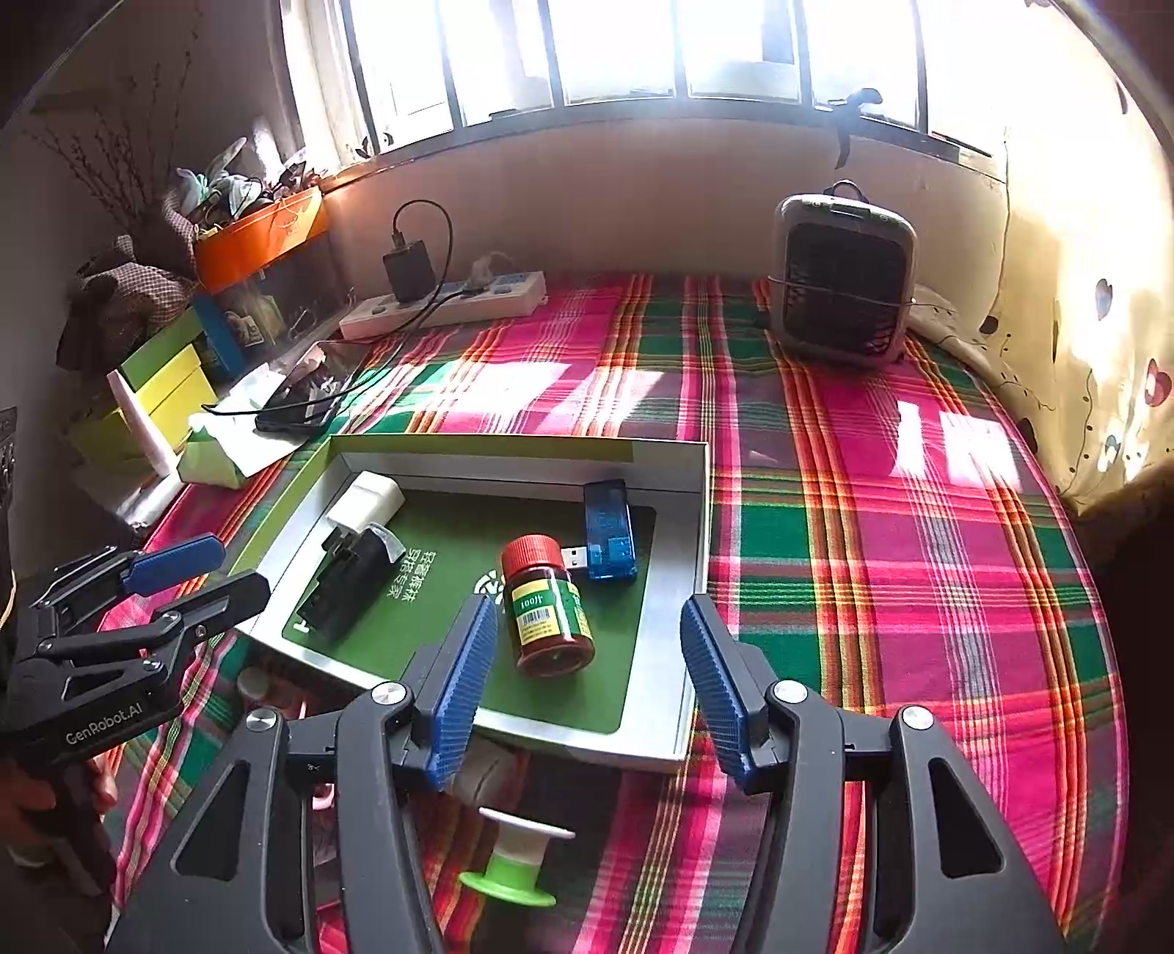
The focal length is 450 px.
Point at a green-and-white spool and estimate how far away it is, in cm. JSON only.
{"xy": [518, 858], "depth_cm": 10.9}
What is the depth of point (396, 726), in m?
0.070
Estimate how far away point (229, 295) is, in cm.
45.2
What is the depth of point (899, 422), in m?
0.263
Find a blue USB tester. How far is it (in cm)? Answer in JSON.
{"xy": [610, 529], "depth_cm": 20.9}
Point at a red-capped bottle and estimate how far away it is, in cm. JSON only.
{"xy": [544, 613], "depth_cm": 16.5}
